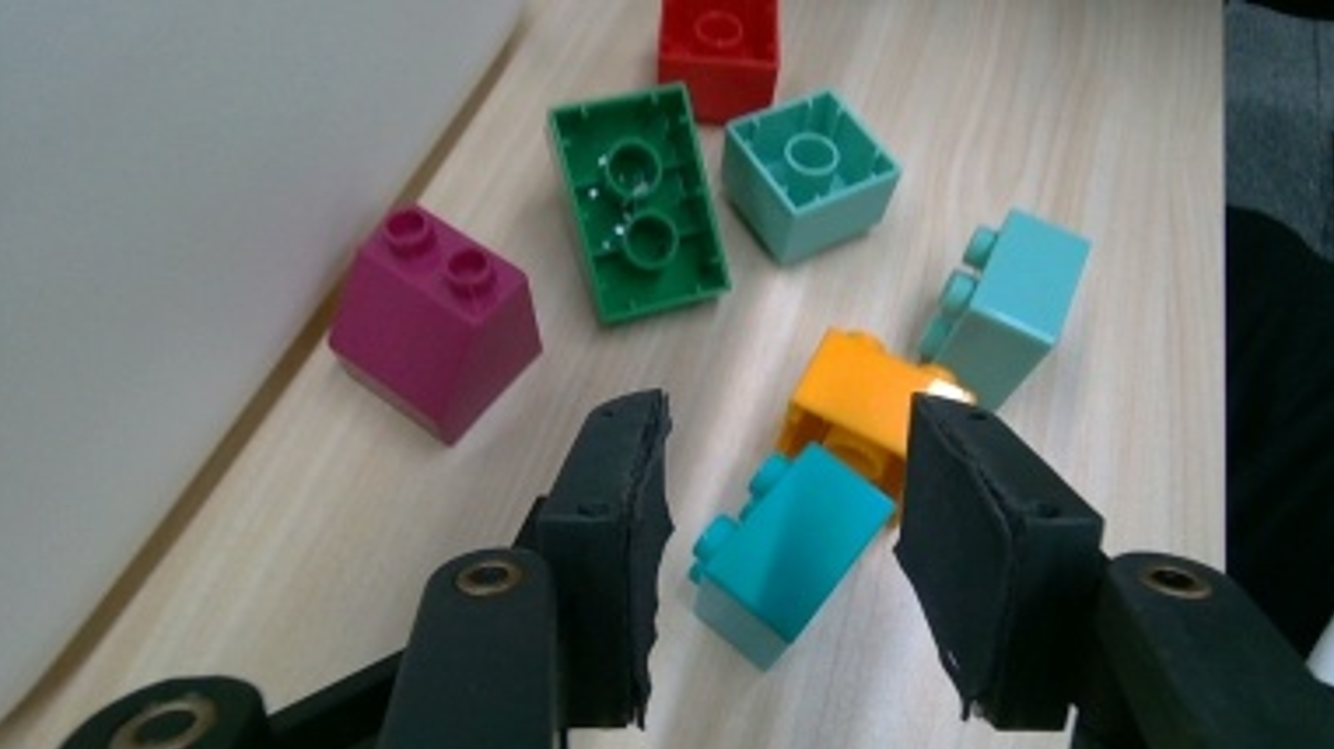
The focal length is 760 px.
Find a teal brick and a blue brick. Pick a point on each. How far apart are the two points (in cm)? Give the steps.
Teal brick: pixel (810, 173), depth ≈ 18.2 cm
Blue brick: pixel (772, 554), depth ≈ 12.9 cm
Offset across the image ≈ 8.3 cm
Depth offset = 18.2 − 12.9 = 5.3 cm
Total distance = √(offset across the image² + depth offset²) = √(8.3² + 5.3²) = 9.8 cm
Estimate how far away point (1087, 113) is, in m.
0.233
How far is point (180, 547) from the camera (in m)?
0.151
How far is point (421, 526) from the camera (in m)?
0.157
